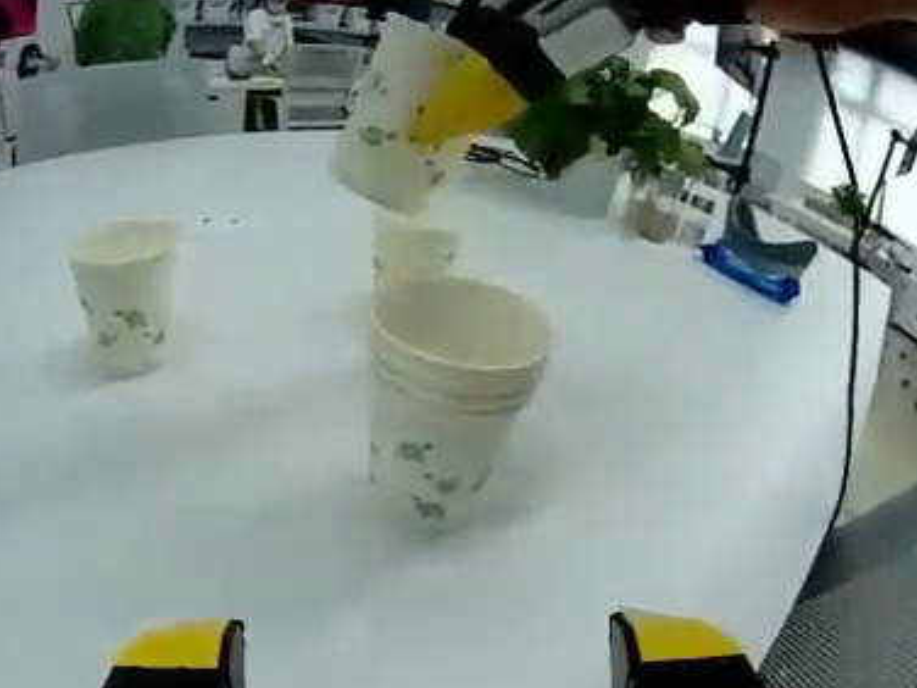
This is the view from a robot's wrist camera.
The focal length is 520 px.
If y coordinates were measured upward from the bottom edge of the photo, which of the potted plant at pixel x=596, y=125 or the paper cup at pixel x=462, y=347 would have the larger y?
the potted plant
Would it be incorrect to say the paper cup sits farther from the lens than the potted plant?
yes
